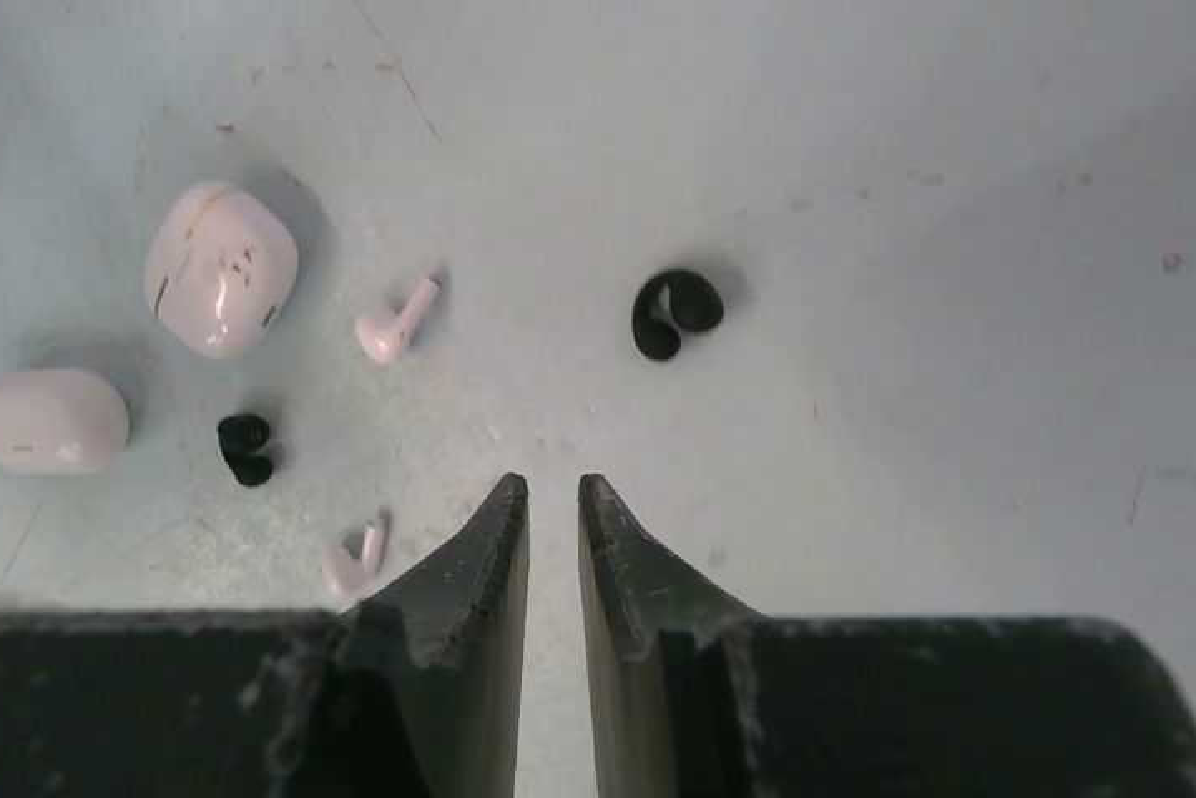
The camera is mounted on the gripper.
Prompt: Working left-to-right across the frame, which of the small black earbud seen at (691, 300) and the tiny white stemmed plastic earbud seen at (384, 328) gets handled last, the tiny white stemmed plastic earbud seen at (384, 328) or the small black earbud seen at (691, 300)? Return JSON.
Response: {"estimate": "the small black earbud"}

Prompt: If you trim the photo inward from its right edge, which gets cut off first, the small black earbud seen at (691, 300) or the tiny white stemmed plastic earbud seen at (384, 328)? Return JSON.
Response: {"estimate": "the small black earbud"}

